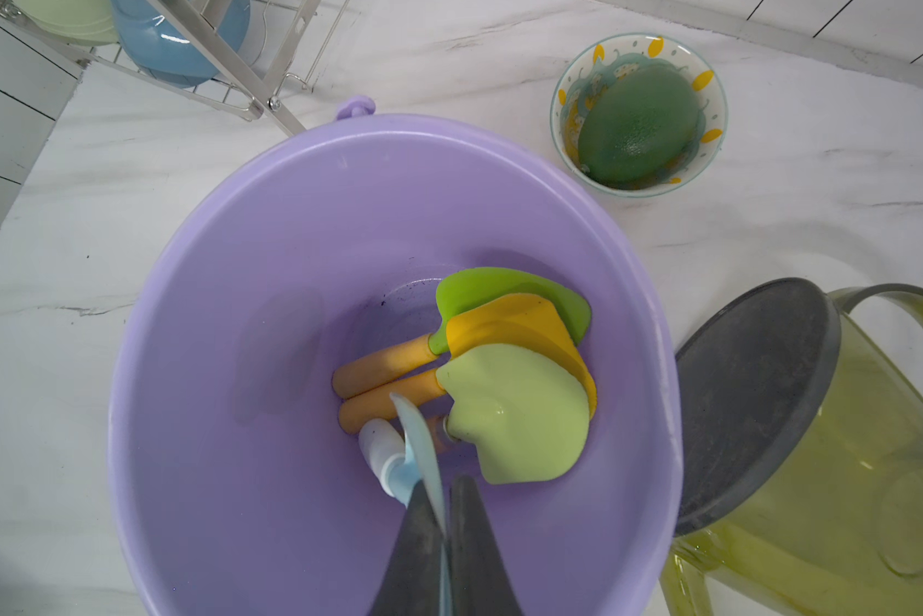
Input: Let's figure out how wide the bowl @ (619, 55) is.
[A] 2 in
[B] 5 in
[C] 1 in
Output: B
